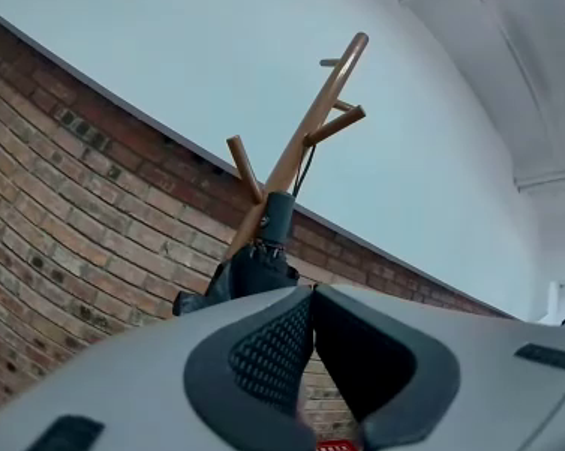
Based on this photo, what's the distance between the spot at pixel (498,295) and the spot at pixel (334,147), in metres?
2.161 metres.
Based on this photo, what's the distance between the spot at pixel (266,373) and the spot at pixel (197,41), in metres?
0.828 metres.
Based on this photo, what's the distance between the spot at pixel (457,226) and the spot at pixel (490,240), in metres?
0.675 metres.
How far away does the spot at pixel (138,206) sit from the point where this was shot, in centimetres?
63.0 centimetres.
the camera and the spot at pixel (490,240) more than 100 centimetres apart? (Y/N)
Y.
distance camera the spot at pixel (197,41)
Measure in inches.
21.7 inches.
